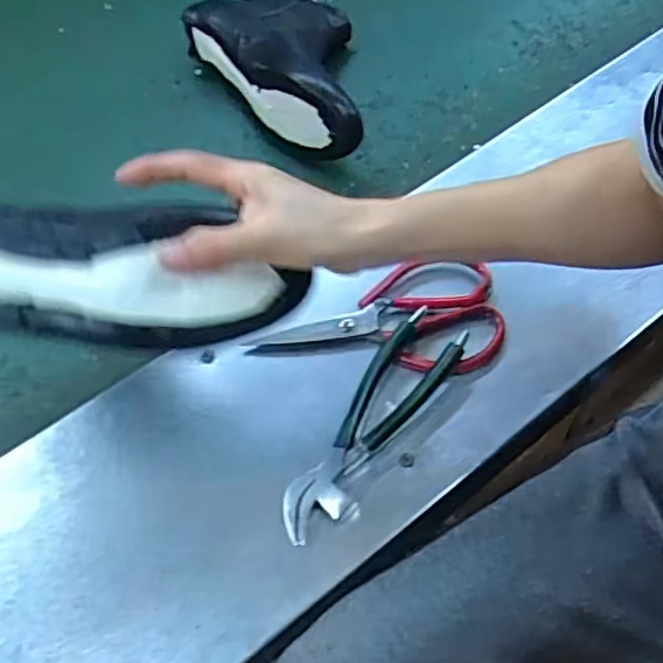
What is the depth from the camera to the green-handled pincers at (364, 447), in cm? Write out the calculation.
Edge pixels: (425, 310), (283, 525)
Physical span across the line of sight ≈ 19.0 cm
Span in the image = sqrt((425 - 283)^2 + (525 - 310)^2) = 258 px
Focal length ≈ 690 px
Distance from the camera = focal length * physical span / span in the image = 690 * 19.0 / 258 = 50.8 cm
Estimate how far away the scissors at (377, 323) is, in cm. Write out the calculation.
Edge pixels: (243, 342), (503, 341)
Physical span across the line of sight ≈ 20.7 cm
Span in the image = sqrt((503 - 243)^2 + (342 - 341)^2) = 260 px
Distance from the camera = focal length * physical span / span in the image = 690 * 20.7 / 260 = 54.9 cm
